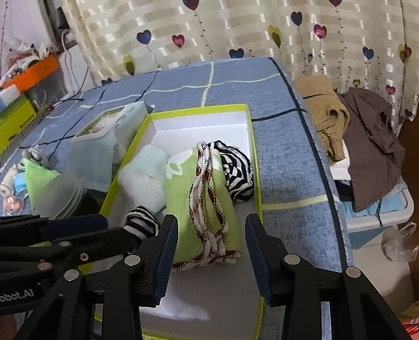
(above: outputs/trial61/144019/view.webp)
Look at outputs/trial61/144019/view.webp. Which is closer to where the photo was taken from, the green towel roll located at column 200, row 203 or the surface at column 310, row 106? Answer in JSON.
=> {"value": "green towel roll located at column 200, row 203"}
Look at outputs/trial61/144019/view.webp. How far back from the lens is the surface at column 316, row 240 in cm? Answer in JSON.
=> {"value_cm": 16.2}
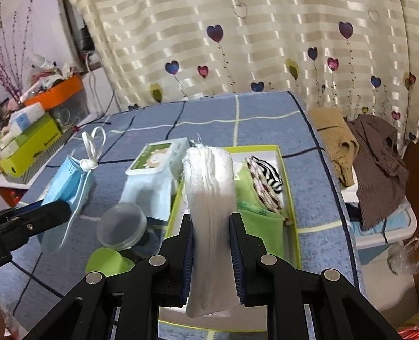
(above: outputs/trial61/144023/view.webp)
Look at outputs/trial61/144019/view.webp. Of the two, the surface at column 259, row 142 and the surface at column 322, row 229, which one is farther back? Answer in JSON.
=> {"value": "surface at column 259, row 142"}
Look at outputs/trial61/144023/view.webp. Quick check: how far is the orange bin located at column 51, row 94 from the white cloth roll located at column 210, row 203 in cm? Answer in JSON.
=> {"value_cm": 86.7}
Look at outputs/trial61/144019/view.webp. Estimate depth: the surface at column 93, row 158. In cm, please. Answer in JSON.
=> {"value_cm": 22.3}
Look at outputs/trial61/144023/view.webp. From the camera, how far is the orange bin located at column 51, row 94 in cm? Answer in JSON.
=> {"value_cm": 61.6}
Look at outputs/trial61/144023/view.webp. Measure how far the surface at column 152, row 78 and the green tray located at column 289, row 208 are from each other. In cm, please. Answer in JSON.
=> {"value_cm": 62.3}
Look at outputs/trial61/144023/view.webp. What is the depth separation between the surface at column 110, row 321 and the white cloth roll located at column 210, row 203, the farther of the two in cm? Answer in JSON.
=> {"value_cm": 5.8}
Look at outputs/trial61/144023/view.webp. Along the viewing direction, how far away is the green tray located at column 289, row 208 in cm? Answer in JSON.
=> {"value_cm": 25.0}
